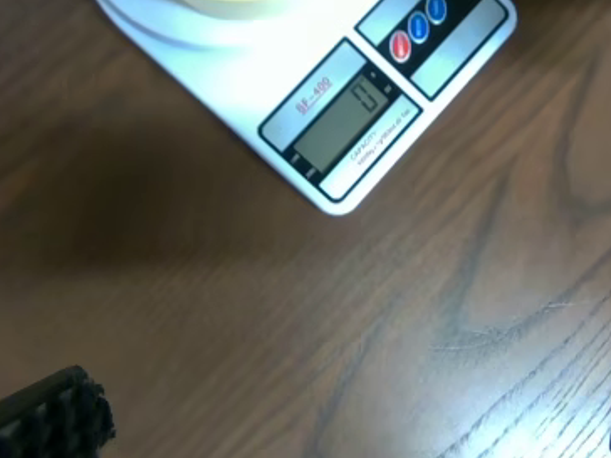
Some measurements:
How much distance separates the camera from the scale near (329,99)? Use a full sentence.
The scale near (329,99) has a depth from the camera of 27.4 cm.
How far is pixel (343,351) from where the picture was taken? Use a full sentence.
From the look of it, pixel (343,351) is 28.2 cm from the camera.
Quick one: depth of pixel (358,297)? Tell me briefly.
Measured from the camera, pixel (358,297) is 28.4 cm away.
Depth estimate for pixel (407,198), please. Tell me briefly.
Pixel (407,198) lies at roughly 28.7 cm from the camera.
Please tell me the depth of pixel (449,401) as seen from the camera. Use a full sentence.
From where the picture was taken, pixel (449,401) is about 27.6 cm away.
From the camera, how far is pixel (266,376)? Use a full sentence.
Seen from the camera, pixel (266,376) lies at a depth of 28.3 cm.
How far from the camera would you say pixel (361,126) is? Tell me briefly.
Looking through the camera, pixel (361,126) is about 27.5 cm away.
